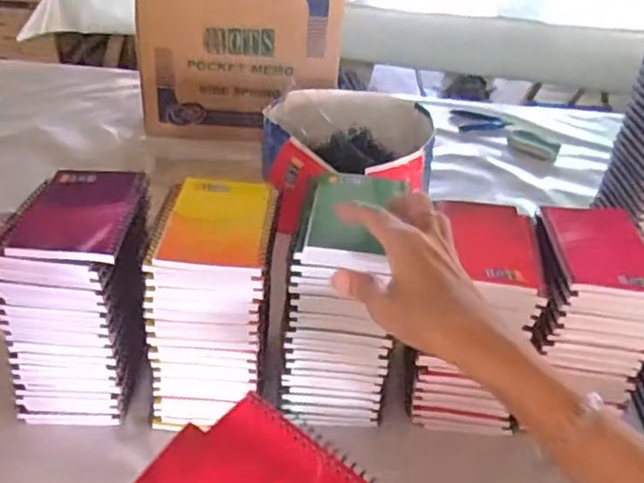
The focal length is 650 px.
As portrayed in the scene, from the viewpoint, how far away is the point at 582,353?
55.0 cm

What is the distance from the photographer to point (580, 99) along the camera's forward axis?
245.3 centimetres

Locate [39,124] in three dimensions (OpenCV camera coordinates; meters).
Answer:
(-0.435, -0.181, 1.000)

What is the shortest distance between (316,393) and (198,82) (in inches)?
22.36

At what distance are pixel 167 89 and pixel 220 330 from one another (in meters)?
0.561

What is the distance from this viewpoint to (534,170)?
1.037 m

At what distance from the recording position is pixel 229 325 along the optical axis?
51.3cm

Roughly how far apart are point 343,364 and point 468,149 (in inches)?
24.10

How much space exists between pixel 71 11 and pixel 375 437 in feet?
4.971

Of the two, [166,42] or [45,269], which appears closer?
[45,269]

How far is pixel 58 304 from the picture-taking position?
50.7cm

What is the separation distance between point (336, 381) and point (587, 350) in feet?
0.706

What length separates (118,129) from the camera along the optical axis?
1019mm

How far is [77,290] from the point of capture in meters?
0.498

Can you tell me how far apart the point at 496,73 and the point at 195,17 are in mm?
2004

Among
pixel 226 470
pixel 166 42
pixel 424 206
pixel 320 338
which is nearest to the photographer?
pixel 226 470

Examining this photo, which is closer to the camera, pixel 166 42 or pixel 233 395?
pixel 233 395

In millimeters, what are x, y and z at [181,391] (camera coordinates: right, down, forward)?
(-119, 127, 553)

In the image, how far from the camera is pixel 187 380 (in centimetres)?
54.8

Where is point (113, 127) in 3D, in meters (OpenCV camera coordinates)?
(-0.328, -0.179, 1.020)

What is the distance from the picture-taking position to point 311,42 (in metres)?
0.942

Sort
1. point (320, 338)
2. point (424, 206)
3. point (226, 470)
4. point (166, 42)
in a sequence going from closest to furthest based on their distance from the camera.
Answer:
point (226, 470) → point (424, 206) → point (320, 338) → point (166, 42)

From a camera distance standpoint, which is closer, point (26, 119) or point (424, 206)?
point (424, 206)
